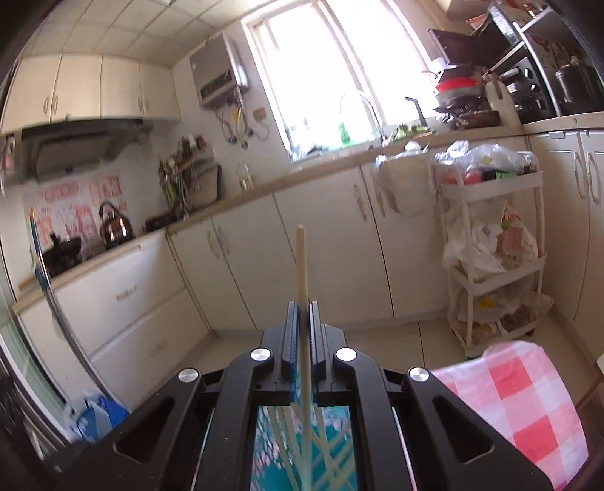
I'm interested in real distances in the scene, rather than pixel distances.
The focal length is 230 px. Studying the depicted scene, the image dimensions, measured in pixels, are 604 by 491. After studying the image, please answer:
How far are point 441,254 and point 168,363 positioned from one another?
144.6cm

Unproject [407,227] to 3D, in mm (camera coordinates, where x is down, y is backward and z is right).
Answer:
(-97, -813, 390)

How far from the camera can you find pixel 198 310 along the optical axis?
4.406ft

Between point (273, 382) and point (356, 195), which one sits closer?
point (273, 382)

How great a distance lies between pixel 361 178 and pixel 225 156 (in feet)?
3.72

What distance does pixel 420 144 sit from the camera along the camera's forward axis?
65.8 cm

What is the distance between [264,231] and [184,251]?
563mm

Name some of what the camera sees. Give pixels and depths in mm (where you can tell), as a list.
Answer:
- tablecloth (529, 400)
- white trolley (495, 264): 528 mm
- cup (264, 450)

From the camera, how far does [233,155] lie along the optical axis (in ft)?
4.91

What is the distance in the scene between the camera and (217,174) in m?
1.53

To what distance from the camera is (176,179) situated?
5.035 ft

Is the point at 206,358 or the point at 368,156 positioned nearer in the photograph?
the point at 368,156

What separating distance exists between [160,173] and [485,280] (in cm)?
211.5

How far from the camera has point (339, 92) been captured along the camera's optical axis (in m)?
1.23

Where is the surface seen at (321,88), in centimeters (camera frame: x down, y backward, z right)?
(-108.3, -125.4, 11.7)

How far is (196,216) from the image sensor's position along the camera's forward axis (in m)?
1.11

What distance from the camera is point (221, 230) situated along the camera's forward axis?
42.81 inches

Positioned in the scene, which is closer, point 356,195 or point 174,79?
point 356,195
